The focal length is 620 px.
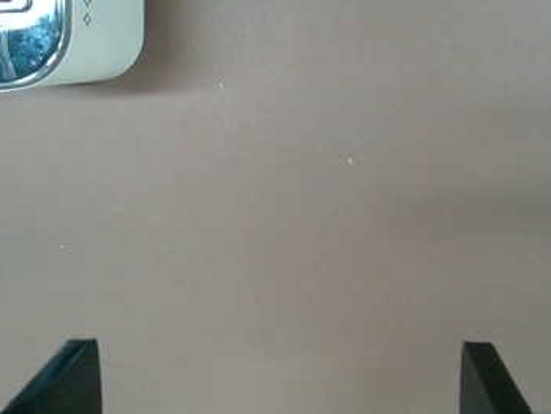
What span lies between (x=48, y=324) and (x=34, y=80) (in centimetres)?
31.4

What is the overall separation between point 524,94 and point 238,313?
0.34 meters

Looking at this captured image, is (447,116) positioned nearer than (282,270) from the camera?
Yes

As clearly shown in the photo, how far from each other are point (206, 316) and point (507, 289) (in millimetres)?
295

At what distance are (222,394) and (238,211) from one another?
0.624 feet

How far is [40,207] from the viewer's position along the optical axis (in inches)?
24.37

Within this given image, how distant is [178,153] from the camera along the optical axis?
590mm

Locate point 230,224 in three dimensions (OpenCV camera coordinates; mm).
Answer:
(-43, 16, 601)

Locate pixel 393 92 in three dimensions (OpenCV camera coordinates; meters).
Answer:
(0.109, -0.105, 0.554)

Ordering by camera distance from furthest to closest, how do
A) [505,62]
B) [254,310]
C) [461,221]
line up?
[254,310] > [461,221] > [505,62]

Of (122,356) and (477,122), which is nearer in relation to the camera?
(477,122)

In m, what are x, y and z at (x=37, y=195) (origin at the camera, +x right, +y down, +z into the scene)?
(-0.232, -0.012, 0.617)

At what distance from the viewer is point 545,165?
55.4 cm

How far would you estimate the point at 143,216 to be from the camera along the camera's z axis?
0.61 meters

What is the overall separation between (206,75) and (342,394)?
0.34 meters

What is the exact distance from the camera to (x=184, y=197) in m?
0.60

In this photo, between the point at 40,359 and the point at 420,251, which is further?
the point at 40,359

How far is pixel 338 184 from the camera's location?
1.903ft

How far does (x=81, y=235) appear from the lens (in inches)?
24.46

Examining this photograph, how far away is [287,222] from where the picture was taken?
1.951ft

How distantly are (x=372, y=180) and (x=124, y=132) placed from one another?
0.24 metres

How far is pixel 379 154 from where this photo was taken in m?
0.57

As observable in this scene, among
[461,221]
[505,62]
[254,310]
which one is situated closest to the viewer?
[505,62]
